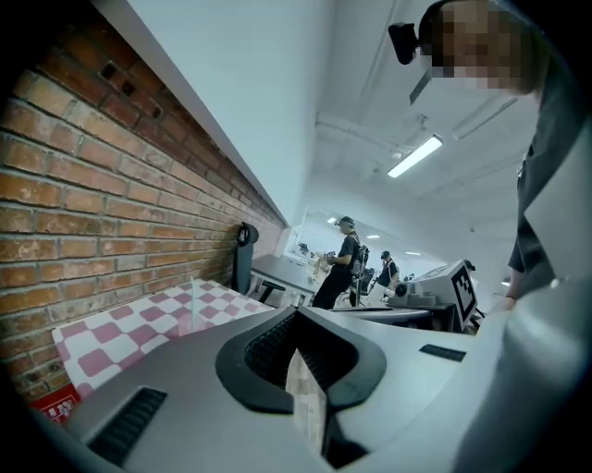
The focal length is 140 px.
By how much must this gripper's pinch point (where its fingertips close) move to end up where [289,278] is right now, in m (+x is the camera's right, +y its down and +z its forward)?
(-0.073, 0.411, 1.413)

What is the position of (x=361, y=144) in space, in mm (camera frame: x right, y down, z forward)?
(1093, -1554, 1959)

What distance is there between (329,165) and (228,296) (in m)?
3.298

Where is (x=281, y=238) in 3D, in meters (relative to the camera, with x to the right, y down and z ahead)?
(-0.329, 0.038, 3.225)

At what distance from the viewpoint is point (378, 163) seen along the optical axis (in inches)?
88.22

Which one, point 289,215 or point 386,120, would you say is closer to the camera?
point 386,120

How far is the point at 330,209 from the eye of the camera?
3193 millimetres

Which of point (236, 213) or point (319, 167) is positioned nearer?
point (236, 213)

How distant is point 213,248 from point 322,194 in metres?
2.857

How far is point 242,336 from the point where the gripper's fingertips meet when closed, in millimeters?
60

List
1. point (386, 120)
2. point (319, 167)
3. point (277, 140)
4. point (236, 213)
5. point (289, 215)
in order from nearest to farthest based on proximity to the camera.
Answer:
1. point (277, 140)
2. point (236, 213)
3. point (386, 120)
4. point (289, 215)
5. point (319, 167)

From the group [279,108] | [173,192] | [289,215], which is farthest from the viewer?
[289,215]

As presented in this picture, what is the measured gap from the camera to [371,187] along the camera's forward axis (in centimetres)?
300.4

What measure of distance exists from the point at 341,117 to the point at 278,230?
2.152 metres

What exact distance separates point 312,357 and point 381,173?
10.675ft

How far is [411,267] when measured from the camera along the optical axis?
362.9cm

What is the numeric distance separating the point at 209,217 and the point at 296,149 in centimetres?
112.0

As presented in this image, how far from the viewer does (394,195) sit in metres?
2.953

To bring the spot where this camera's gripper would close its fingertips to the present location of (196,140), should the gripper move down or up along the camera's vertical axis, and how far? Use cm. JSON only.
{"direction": "up", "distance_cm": 42.9}

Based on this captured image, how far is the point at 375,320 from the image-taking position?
0.104m

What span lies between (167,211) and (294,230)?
3.104 meters

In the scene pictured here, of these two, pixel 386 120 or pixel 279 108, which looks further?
pixel 386 120

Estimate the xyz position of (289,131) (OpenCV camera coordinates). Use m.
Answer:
(-0.051, -0.804, 0.912)

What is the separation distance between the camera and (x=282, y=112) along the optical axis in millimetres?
679

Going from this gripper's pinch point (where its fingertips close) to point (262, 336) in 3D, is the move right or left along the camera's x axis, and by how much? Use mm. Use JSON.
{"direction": "left", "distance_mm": 27}

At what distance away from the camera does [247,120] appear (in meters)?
0.450

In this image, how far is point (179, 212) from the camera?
0.475 metres
